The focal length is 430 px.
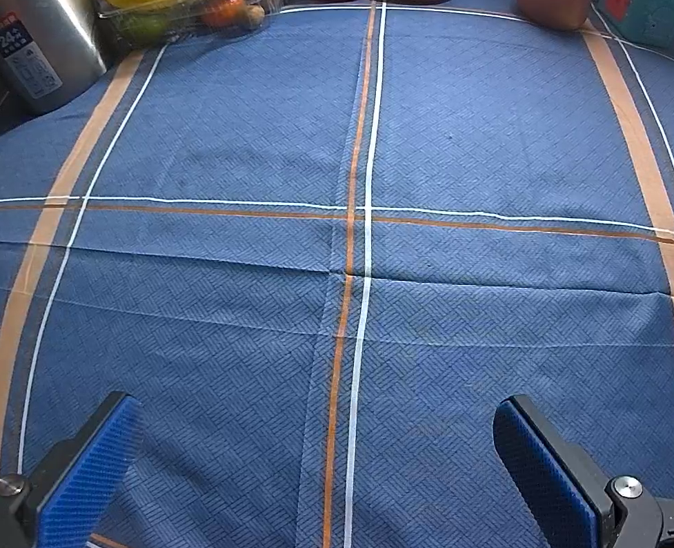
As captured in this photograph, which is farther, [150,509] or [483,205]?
[483,205]

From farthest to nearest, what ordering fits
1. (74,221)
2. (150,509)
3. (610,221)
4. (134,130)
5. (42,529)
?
(134,130) > (74,221) > (610,221) > (150,509) > (42,529)

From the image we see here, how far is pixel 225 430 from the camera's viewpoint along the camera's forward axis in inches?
7.60

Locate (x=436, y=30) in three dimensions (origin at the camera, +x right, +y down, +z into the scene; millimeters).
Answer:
(87, -205, 310)

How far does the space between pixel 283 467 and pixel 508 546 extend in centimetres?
11.5

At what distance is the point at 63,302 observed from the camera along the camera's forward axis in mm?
230

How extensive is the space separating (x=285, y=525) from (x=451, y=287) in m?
0.145

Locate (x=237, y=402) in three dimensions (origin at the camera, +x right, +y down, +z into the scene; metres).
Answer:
(-0.049, 0.064, 0.199)

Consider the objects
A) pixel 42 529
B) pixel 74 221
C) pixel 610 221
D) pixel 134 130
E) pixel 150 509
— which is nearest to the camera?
pixel 42 529

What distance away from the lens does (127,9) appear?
29.1 cm

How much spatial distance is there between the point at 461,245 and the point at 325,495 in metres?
0.147

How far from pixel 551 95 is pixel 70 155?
0.384 m

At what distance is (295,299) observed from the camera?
22.1cm

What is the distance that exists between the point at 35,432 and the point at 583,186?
37.5 centimetres

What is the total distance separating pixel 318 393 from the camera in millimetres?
199

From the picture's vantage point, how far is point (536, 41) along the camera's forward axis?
301 mm

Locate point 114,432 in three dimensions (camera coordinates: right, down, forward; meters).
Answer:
(-0.055, 0.040, 0.090)

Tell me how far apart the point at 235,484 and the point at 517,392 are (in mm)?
144

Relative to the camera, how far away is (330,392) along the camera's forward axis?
198mm

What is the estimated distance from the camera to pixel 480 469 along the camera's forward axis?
176 millimetres

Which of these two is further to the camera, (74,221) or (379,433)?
(74,221)

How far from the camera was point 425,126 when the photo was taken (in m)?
0.265
